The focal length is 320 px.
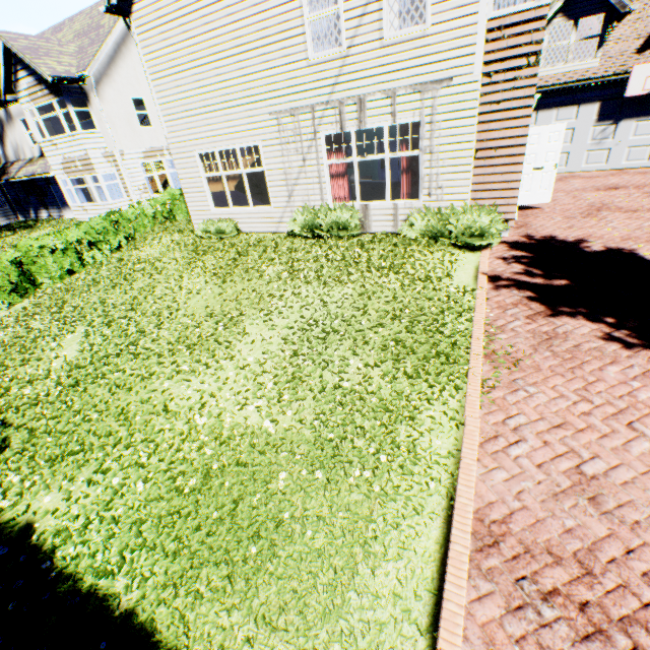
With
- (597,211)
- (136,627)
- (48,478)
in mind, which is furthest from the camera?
(597,211)

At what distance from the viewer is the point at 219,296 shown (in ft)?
28.1

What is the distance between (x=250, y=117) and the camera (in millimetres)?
9930

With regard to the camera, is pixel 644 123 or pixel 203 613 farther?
pixel 644 123

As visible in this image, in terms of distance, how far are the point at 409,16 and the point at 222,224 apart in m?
7.88

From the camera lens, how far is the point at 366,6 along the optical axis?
7434 mm

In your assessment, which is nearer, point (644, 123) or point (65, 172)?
point (644, 123)

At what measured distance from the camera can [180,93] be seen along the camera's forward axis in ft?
34.7

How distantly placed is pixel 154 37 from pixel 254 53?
146 inches

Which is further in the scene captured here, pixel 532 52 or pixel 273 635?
pixel 532 52

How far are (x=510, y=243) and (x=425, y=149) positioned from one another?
334cm

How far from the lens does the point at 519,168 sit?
809 centimetres

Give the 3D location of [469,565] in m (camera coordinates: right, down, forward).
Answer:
(1.44, 2.39, 3.23)

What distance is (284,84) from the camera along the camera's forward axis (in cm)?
903

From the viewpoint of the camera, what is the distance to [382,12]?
7363mm

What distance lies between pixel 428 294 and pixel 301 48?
7214mm

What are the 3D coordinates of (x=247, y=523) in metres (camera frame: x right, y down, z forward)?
(-0.91, 2.34, 3.83)

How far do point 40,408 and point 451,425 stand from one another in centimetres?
748

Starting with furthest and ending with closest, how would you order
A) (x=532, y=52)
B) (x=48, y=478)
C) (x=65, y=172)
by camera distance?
(x=65, y=172) → (x=532, y=52) → (x=48, y=478)

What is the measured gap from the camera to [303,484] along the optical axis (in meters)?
4.16

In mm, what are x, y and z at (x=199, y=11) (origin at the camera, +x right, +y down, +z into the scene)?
(-3501, -8744, 9070)

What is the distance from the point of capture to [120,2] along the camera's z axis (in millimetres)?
9820

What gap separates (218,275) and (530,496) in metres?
8.44
